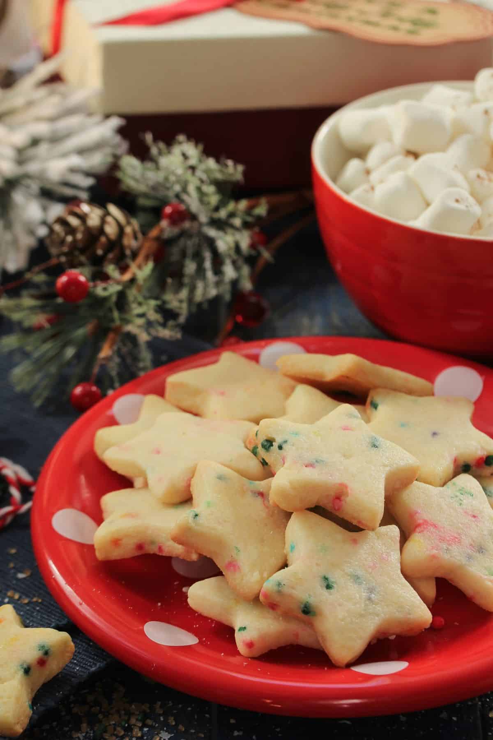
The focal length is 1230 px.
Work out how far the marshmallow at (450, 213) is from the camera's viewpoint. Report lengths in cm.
49.3 centimetres.
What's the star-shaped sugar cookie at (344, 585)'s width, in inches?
2.0 inches.
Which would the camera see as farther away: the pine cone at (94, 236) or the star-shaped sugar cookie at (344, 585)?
The pine cone.
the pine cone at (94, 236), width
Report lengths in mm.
30 millimetres.
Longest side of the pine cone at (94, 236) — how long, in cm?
4.5 centimetres.
